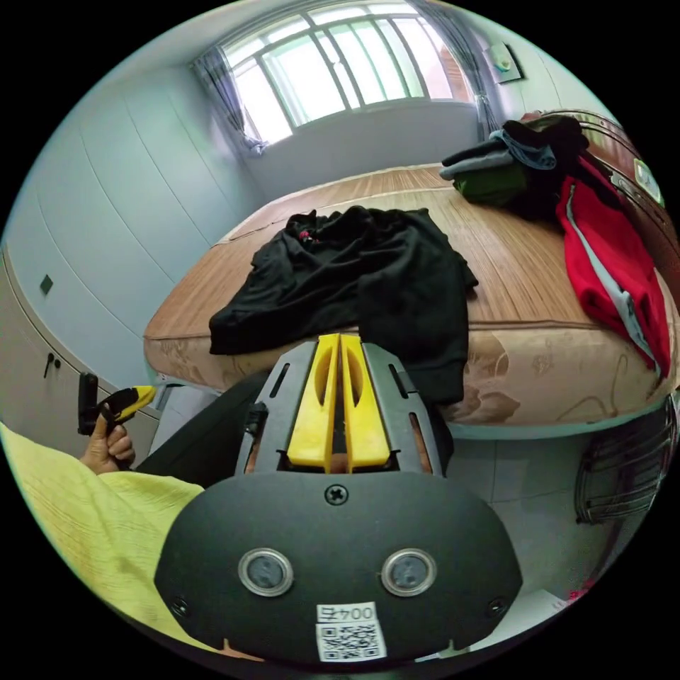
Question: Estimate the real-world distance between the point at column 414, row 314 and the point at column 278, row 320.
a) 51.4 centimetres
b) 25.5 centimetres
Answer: b)

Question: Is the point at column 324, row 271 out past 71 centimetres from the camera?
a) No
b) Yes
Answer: a)

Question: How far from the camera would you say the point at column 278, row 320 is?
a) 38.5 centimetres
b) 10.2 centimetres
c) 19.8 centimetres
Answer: a)

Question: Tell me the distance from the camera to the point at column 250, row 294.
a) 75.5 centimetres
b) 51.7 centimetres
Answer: b)

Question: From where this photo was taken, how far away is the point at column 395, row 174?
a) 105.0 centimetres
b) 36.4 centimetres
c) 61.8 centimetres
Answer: a)

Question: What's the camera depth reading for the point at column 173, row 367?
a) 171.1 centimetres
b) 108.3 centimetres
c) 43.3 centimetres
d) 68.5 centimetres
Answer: d)

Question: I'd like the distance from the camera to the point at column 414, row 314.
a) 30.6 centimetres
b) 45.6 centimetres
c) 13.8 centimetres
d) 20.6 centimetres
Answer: a)

